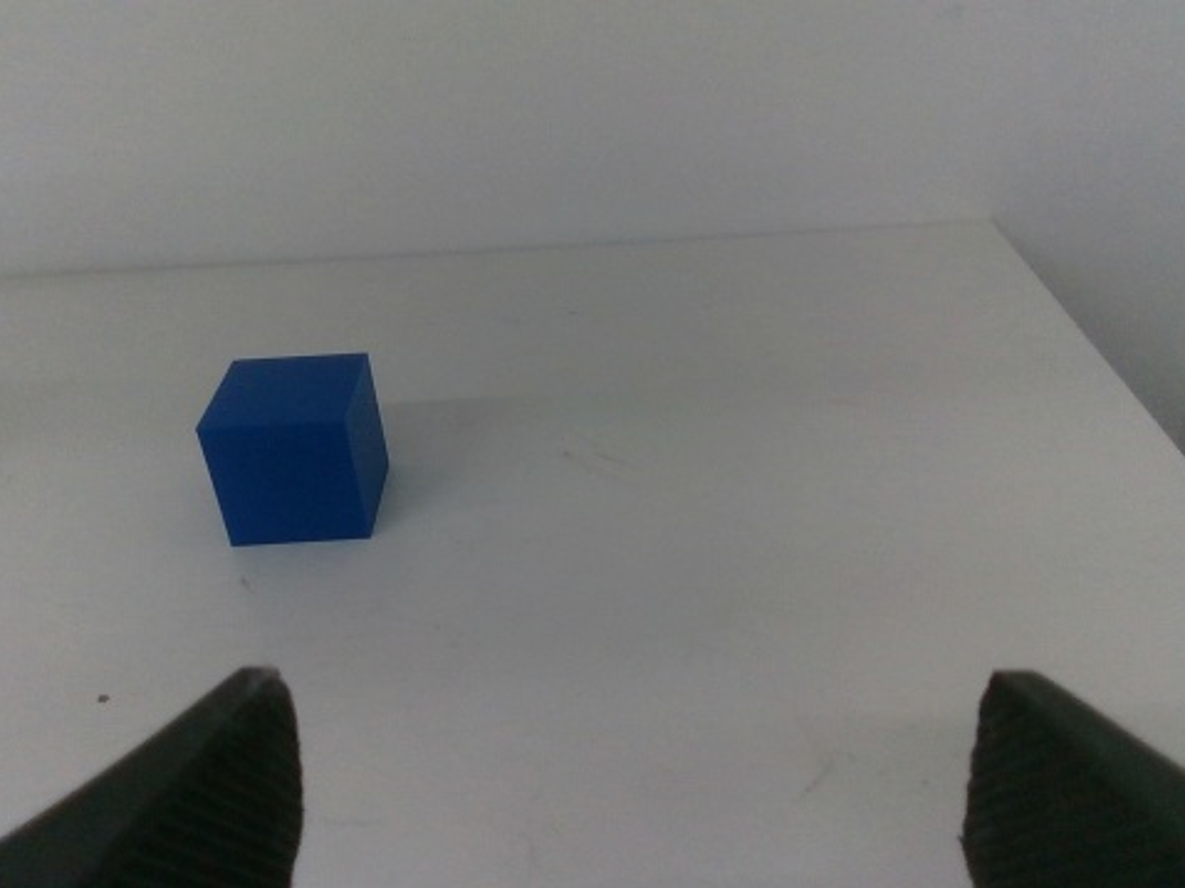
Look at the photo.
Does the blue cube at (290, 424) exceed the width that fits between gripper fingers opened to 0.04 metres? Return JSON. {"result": true}
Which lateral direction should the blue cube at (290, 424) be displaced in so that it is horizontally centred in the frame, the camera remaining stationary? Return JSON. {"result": "right"}
